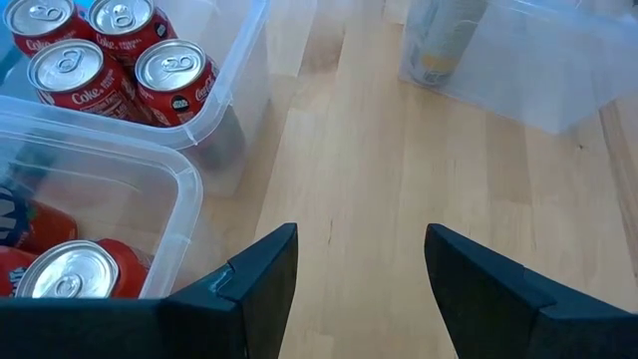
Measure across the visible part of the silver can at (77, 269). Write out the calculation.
Real size ≈ 5.3 cm
Edges: (27, 269), (118, 269)
Apparent size = 118 - 27 = 91 px
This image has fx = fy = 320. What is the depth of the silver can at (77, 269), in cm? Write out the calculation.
Depth = focal length × real size / apparent size = 320 × 5.3 / 91 = 18.6 cm
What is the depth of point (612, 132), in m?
0.382
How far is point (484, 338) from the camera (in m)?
0.070
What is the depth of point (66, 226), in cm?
29.4
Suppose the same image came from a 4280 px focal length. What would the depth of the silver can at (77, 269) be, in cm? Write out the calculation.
Depth = focal length × real size / apparent size = 4280 × 5.3 / 91 = 249.3 cm
